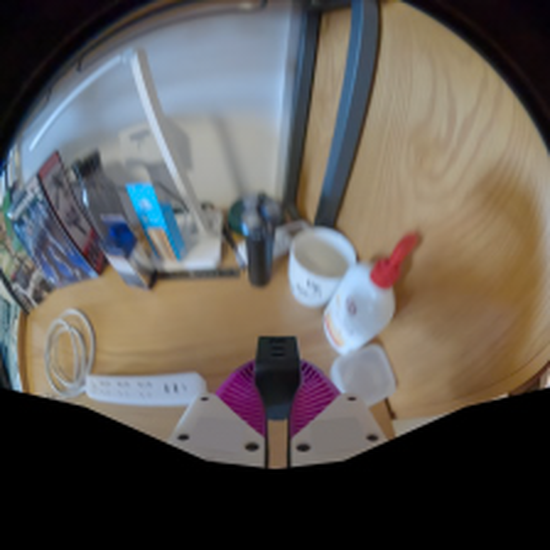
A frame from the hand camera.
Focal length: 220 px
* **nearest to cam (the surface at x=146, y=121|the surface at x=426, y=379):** The surface at x=426, y=379
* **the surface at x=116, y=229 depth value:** 27.0 cm
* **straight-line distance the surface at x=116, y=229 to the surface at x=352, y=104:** 38.0 cm
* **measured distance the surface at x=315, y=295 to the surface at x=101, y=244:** 35.2 cm
